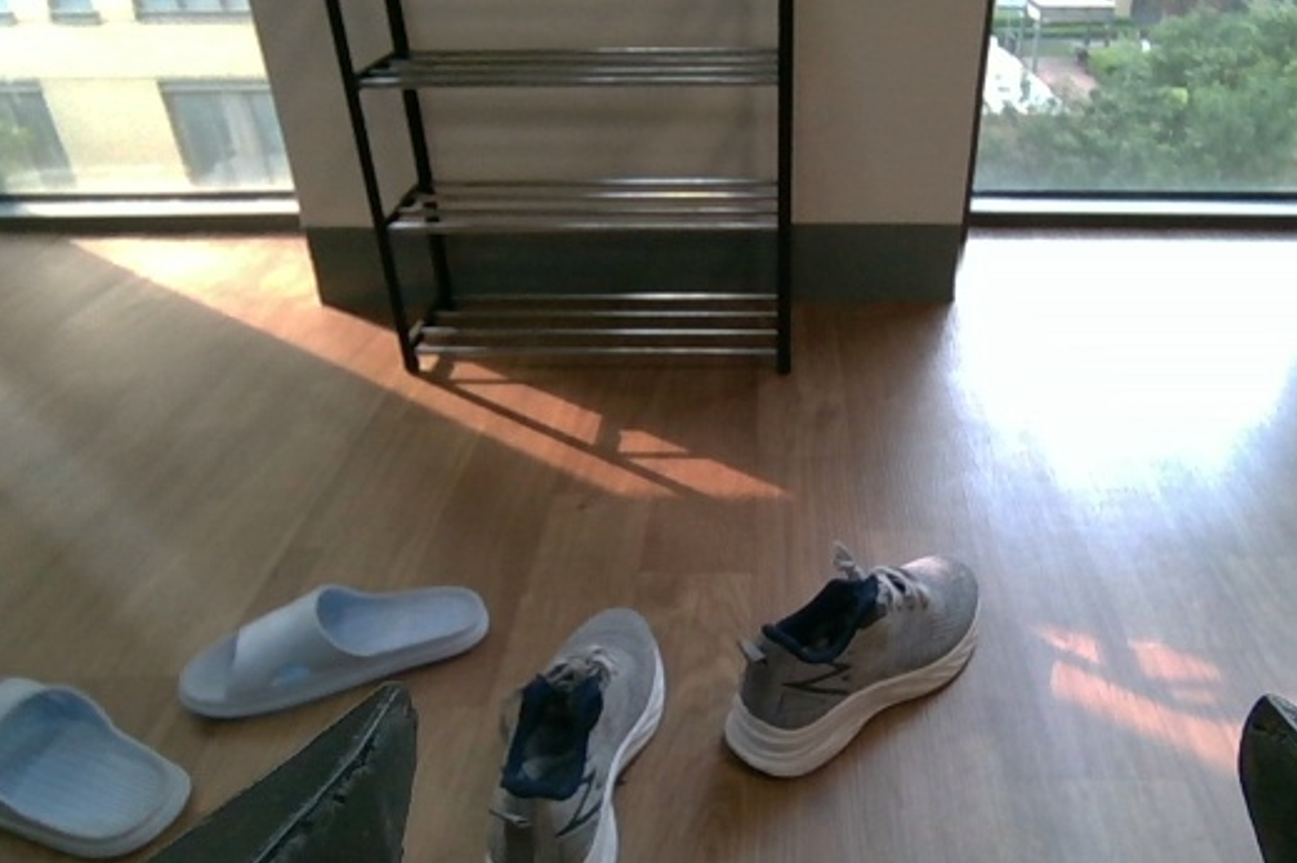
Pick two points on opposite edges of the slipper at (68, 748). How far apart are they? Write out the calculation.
Real size ≈ 11.6 cm
Opposite edges: (36, 842), (87, 696)
Size in the image = √((87 − 36)² + (842 − 696)²) = 155 px
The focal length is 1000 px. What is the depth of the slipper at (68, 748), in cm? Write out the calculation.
Depth = focal length × real size / size in the image = 1000 × 11.6 / 155 = 74.8 cm
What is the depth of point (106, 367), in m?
1.312
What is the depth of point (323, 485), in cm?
106.7
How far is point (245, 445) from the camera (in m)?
1.140
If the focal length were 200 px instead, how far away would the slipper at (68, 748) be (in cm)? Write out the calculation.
Depth = focal length × real size / size in the image = 200 × 11.6 / 155 = 15.0 cm
